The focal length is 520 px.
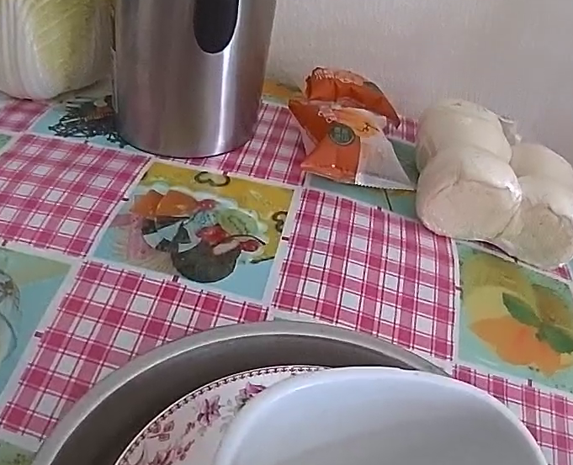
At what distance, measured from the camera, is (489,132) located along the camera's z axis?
15.74 inches

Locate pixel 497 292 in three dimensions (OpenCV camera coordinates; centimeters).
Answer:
(16.0, 3.8, 36.7)

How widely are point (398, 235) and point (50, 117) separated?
32.0 centimetres

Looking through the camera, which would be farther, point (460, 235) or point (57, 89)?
point (57, 89)

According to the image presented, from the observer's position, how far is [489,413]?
148 millimetres

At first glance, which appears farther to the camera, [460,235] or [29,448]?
[460,235]

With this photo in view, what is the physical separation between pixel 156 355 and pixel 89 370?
0.07 meters

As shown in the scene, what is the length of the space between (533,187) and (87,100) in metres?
0.40

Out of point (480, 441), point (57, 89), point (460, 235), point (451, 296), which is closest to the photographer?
point (480, 441)

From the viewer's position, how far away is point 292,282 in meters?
0.34

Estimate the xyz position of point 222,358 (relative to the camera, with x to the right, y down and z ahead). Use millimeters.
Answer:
(-28, 56, 223)

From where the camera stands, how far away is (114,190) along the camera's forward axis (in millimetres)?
368

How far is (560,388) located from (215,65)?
34.0 centimetres

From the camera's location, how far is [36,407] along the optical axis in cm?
23.9

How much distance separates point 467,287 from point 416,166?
0.14 metres

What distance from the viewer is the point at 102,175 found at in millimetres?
381

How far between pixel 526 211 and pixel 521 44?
235mm

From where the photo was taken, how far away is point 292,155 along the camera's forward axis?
44.2 cm

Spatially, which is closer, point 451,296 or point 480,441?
point 480,441

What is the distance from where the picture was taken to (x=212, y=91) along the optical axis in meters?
0.39

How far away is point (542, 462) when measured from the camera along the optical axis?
136 millimetres

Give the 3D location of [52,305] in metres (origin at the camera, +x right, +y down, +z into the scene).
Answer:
(-0.142, 0.040, 0.289)

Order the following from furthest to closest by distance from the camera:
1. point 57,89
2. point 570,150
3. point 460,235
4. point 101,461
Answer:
point 570,150
point 57,89
point 460,235
point 101,461
